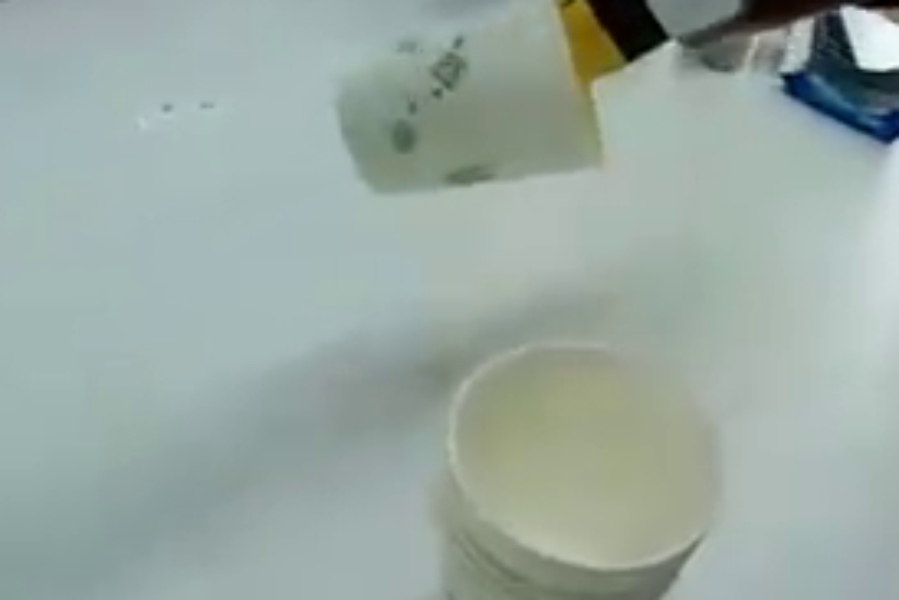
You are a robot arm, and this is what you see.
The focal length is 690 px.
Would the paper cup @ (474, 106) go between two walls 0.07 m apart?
Yes
